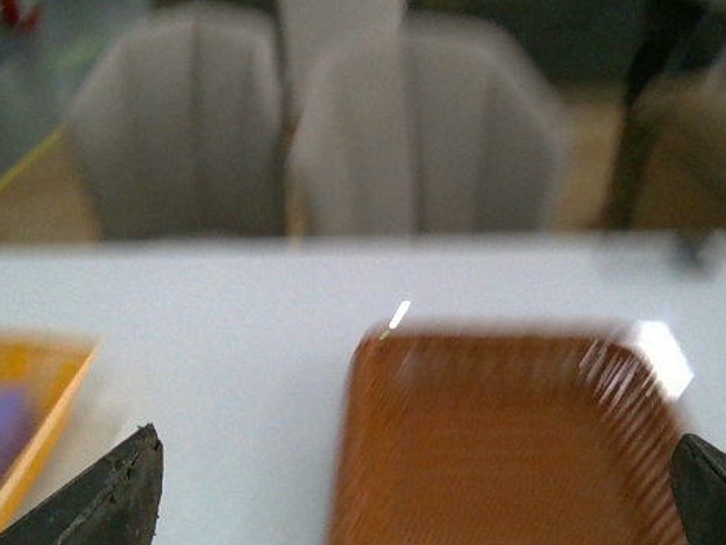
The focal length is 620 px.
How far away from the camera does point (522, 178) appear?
1.057 metres

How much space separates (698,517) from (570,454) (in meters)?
0.425

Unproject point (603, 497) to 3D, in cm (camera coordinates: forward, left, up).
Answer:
(44.8, -18.0, -16.9)

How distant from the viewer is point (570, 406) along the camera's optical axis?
0.528m

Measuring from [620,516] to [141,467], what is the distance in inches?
17.21

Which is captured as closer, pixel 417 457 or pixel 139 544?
pixel 139 544

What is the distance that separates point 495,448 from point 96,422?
1.104ft

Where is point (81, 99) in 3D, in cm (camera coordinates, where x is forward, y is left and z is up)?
(122.5, 55.2, 33.8)

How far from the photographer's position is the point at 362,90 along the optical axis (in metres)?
1.062

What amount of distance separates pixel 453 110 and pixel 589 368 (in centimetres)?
64.9

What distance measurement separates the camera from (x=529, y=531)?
1.398 ft

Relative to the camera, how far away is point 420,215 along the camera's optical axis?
3.780ft

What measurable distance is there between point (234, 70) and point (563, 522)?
1.021 meters

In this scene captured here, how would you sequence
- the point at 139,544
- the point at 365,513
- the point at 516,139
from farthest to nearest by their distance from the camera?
the point at 516,139, the point at 365,513, the point at 139,544

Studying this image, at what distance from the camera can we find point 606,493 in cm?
45.2

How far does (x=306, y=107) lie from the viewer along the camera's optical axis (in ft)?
3.248

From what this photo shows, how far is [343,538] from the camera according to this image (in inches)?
14.57

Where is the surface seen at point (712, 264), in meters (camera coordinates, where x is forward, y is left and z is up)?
(0.735, -0.421, 0.009)

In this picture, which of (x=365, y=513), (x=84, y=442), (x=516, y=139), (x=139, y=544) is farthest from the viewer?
(x=516, y=139)

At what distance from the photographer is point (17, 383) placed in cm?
53.3

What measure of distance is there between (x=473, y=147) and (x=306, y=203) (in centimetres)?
31.2

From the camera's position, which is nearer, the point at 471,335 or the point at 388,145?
the point at 471,335

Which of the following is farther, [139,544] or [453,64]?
[453,64]
